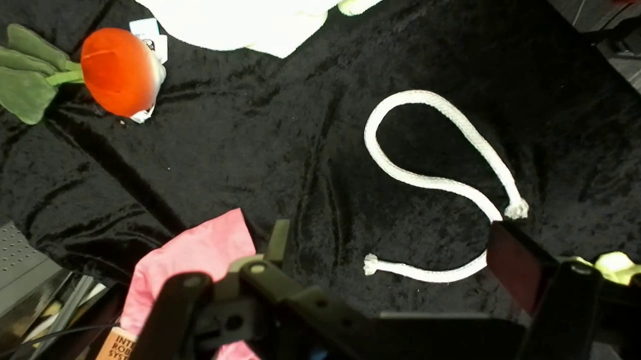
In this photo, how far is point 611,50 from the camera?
39.3 cm

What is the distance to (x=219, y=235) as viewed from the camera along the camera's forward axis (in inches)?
18.00

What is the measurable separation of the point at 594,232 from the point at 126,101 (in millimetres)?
553

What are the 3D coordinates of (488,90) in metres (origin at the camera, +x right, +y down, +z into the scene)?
(0.183, -0.101, 0.406)

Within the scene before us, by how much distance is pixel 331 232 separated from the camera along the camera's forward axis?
18.33 inches

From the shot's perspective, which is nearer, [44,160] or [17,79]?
[17,79]

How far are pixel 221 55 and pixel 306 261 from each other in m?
0.271

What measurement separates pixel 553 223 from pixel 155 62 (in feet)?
1.617

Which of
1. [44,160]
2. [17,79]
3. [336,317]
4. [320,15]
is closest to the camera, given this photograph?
[336,317]

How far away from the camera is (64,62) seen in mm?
396

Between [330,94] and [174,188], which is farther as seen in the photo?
[174,188]

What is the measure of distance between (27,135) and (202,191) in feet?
0.731

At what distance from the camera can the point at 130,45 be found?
367 millimetres

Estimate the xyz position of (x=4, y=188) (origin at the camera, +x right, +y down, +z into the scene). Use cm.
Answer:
(-40.8, 0.9, 47.2)

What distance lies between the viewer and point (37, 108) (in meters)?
0.402

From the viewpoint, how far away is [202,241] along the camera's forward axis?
0.455 meters

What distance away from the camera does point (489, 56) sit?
1.299 feet

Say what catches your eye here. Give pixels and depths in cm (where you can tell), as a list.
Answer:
- black cover (280,150): 43.9 cm
- pink cloth (195,247): 45.3 cm
- white rope (425,181)
